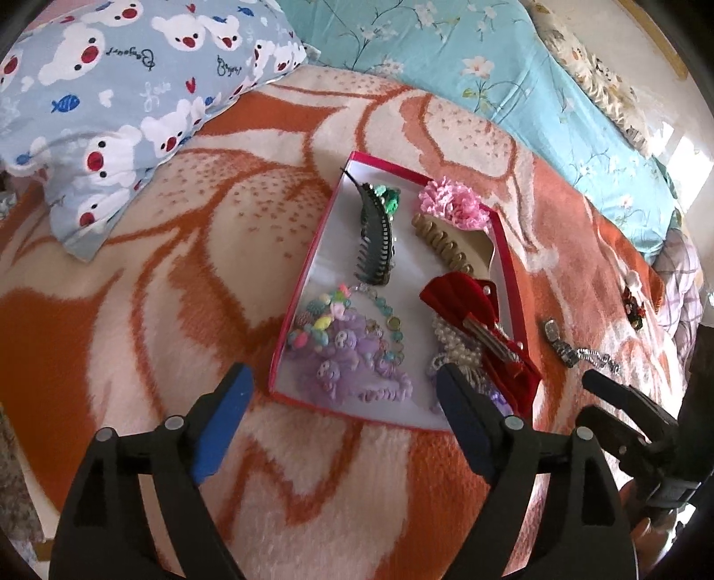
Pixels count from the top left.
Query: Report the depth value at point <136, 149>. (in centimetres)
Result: 19.0 cm.
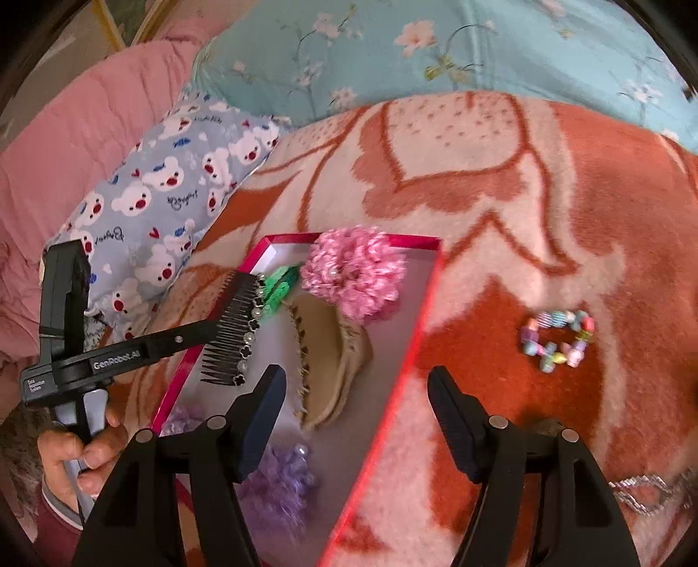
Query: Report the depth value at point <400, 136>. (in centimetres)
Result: 33.5 cm.
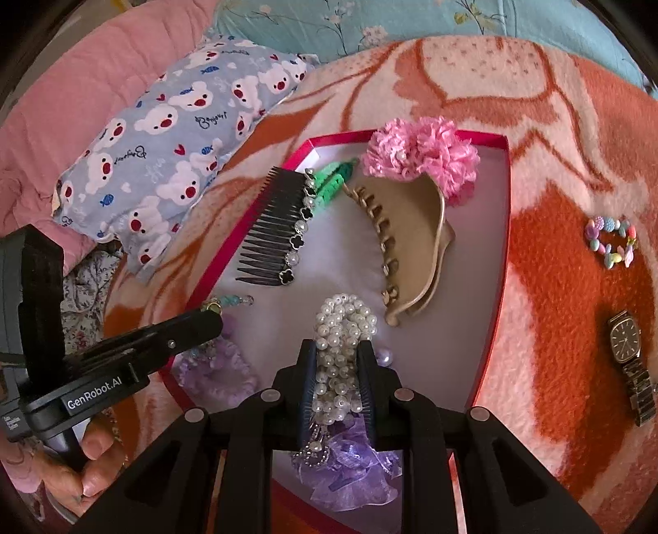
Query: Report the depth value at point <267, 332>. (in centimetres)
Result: 17.3 cm.
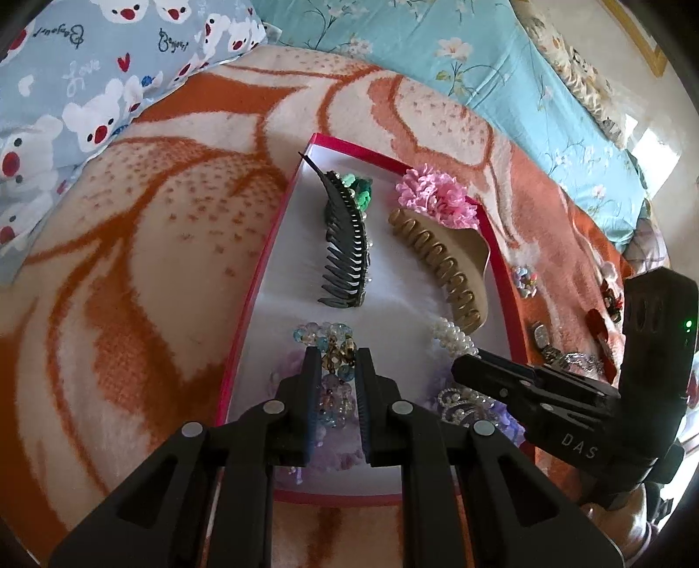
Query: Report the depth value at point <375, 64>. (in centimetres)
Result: 36.7 cm.
